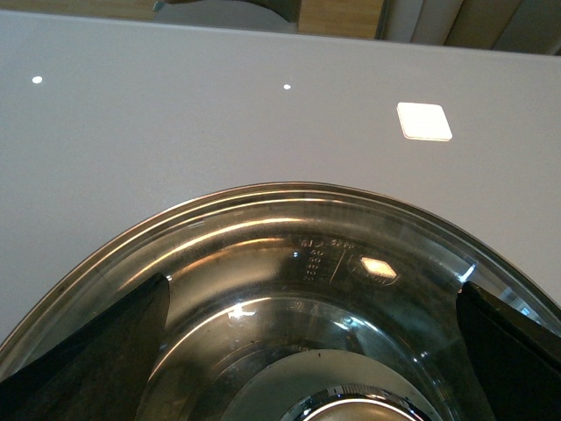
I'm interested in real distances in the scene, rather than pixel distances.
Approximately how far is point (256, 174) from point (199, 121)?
10.3cm

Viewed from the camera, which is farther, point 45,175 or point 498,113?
point 498,113

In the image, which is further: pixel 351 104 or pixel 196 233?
pixel 351 104

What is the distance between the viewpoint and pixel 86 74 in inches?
17.43

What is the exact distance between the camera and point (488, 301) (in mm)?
89

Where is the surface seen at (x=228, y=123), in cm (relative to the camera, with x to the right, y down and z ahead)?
(-5.9, -10.7, 40.5)

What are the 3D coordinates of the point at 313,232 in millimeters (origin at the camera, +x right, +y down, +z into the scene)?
(17, 9, 178)

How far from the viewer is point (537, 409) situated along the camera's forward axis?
0.240 feet

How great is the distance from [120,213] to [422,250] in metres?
0.27

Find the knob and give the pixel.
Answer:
[351, 407]

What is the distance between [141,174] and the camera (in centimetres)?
35.3

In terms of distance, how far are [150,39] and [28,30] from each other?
0.565 ft

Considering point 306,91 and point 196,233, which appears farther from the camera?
point 306,91

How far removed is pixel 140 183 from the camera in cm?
34.6

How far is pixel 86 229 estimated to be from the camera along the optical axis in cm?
31.2

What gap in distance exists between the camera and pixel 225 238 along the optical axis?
6.67 inches

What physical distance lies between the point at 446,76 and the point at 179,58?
1.227 ft

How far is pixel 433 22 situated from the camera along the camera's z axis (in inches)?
33.27

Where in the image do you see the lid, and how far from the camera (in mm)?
(306,236), 179 mm
